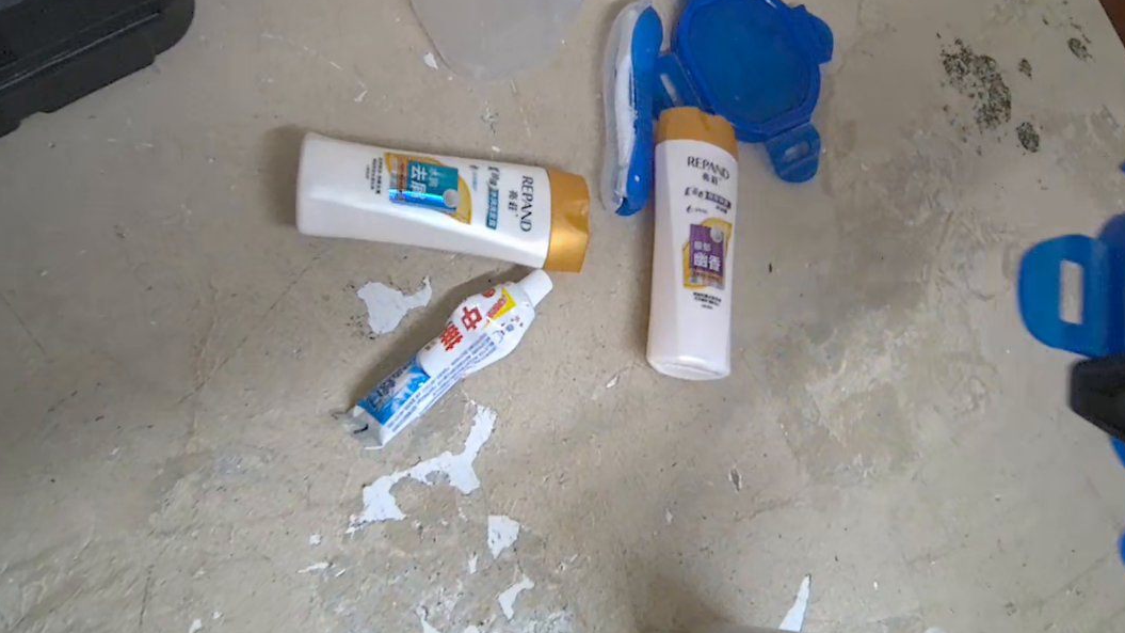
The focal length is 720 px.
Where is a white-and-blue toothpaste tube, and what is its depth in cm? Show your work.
Location: (492, 319)
Opposite edges: (349, 427), (550, 280)
Span in the image = √((550 − 349)² + (427 − 280)²) = 249 px
Physical span ≈ 9.8 cm
Distance from the camera = focal length × physical span / span in the image = 720 × 9.8 / 249 = 28.3 cm
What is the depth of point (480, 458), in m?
0.288
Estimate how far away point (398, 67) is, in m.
0.320
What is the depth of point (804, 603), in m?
0.321
